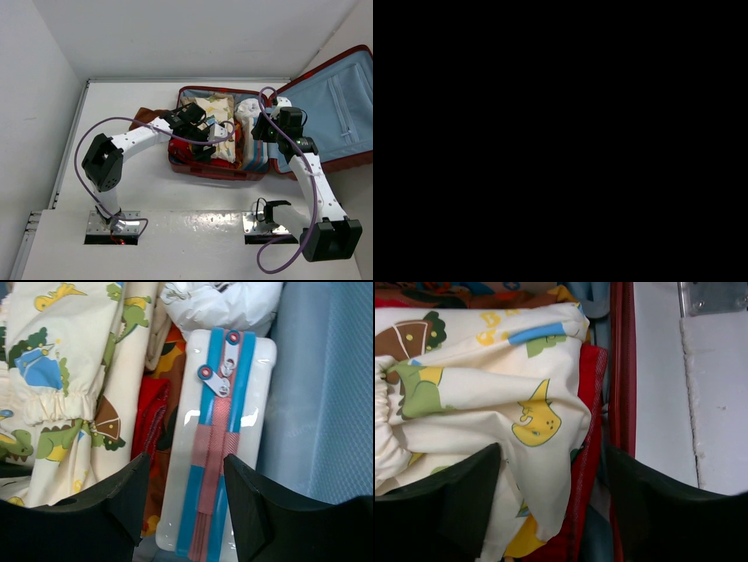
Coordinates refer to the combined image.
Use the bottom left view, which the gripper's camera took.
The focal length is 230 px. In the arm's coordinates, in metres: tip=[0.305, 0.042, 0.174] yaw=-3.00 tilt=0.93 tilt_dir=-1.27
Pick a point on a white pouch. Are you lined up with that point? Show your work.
White pouch: at (251, 399)
Spot straight below the gripper: (197, 453)
Offset right in the picture ≈ 0.045 m
Offset up in the picture ≈ 0.045 m
Picture right, in the arm's axes = (cos(yaw), sin(yaw)) = (cos(-3.00), sin(-3.00)) = (-0.990, -0.141)
Picture up, in the arm's axes = (-sin(yaw), cos(yaw)) = (0.141, -0.990)
Move = offset right × picture right + offset up × picture up = 0.045 × (-0.990, -0.141) + 0.045 × (0.141, -0.990) = (-0.038, -0.051) m
Goal = tip + move = (0.305, 0.042) + (-0.038, -0.051) = (0.267, -0.009) m
Distance to move = √((-0.038)² + (-0.051)²) = 0.064 m
Lined up (within 0.02 m)? 0.064 ≥ 0.02, so no
